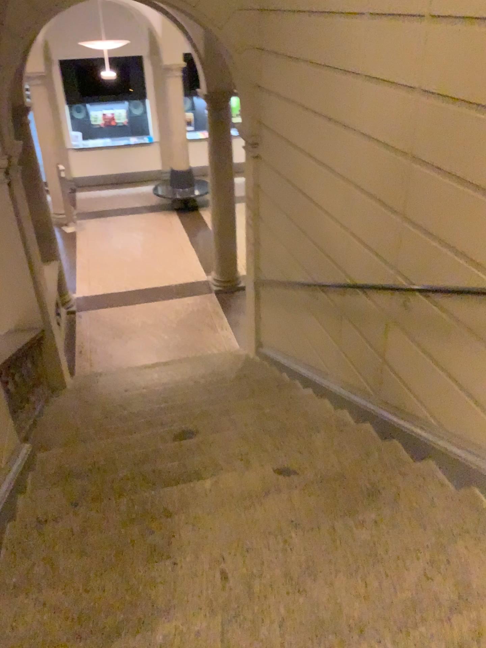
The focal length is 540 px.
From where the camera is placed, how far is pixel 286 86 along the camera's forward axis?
4141mm

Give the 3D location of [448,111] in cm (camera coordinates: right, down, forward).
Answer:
(88, -87, 230)

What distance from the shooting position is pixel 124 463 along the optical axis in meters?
3.38

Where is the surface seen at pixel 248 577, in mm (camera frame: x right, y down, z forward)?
(23, 983, 2047)

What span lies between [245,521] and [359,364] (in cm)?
154

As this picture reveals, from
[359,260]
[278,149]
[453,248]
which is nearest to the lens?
[453,248]

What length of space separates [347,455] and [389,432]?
0.38 metres

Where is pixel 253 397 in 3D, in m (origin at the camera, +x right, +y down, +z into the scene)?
(0.09, 0.68, 4.56)

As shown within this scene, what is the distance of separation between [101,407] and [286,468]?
7.40 ft

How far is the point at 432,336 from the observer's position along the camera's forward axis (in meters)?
2.72

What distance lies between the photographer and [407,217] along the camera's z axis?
2.77 metres

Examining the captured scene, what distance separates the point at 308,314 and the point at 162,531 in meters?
2.39

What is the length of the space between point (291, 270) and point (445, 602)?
3209 millimetres

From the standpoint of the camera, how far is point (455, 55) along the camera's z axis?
2.21 metres

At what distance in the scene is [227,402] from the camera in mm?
4484

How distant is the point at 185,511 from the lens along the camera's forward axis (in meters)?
2.64

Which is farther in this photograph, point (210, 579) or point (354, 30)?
point (354, 30)

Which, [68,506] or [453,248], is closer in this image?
[453,248]

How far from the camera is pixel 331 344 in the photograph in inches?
161

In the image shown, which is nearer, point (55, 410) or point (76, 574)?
point (76, 574)

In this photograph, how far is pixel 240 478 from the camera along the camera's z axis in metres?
2.94

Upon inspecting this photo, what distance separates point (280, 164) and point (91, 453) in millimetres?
2732

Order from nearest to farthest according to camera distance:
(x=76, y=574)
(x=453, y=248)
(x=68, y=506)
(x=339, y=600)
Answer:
(x=339, y=600), (x=76, y=574), (x=453, y=248), (x=68, y=506)
